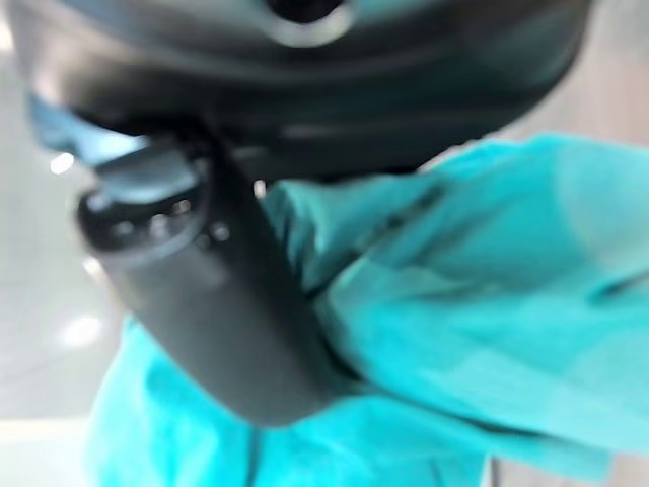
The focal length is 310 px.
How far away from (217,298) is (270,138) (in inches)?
1.34

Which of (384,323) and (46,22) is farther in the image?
(384,323)

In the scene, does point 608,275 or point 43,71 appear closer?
point 43,71

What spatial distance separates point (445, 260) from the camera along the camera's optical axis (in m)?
0.08

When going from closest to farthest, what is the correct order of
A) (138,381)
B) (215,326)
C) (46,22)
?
1. (46,22)
2. (215,326)
3. (138,381)

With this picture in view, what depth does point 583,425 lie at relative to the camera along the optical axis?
7.9 cm

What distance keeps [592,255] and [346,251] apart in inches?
2.31

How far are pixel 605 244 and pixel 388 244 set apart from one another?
1.99 inches

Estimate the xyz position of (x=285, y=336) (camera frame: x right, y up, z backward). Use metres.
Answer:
(-0.009, -0.019, -0.069)

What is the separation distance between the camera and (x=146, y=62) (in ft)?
0.15

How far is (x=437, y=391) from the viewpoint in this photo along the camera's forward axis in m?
0.08

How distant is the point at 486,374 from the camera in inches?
3.08

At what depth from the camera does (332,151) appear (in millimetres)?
67

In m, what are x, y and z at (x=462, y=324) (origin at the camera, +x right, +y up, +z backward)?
(0.034, -0.017, -0.075)

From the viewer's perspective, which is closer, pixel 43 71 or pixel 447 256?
pixel 43 71

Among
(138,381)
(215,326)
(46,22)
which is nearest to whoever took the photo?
(46,22)

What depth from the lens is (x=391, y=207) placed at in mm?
80

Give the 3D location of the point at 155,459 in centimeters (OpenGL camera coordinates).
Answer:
(-5.0, -6.1, -9.1)

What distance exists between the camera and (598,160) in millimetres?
77

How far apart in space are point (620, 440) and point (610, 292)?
0.04m

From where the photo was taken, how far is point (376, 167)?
7.5 cm

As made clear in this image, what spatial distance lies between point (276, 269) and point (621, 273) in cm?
7.9

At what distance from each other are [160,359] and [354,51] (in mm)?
94
